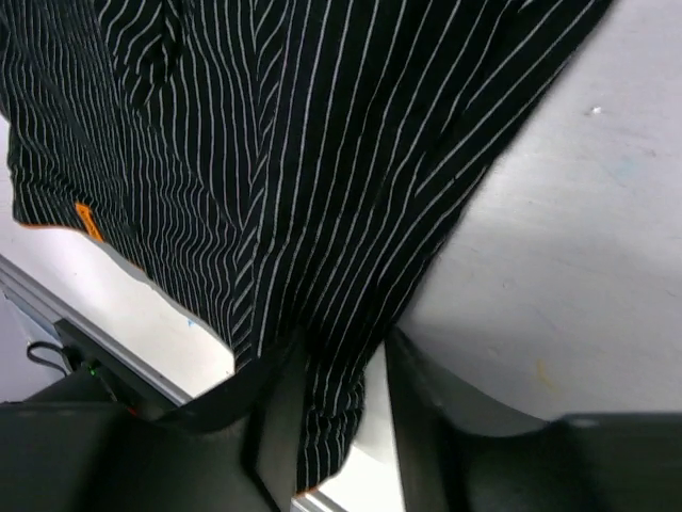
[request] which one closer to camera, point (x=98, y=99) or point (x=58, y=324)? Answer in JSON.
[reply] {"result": "point (x=98, y=99)"}
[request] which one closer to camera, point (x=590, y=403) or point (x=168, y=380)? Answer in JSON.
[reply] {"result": "point (x=590, y=403)"}
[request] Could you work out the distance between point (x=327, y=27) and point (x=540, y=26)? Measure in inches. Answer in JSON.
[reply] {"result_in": 1.9}
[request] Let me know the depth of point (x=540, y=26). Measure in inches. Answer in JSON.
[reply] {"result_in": 3.3}
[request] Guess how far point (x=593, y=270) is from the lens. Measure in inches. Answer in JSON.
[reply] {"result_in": 3.9}
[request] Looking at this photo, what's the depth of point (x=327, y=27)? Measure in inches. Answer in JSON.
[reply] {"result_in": 3.9}
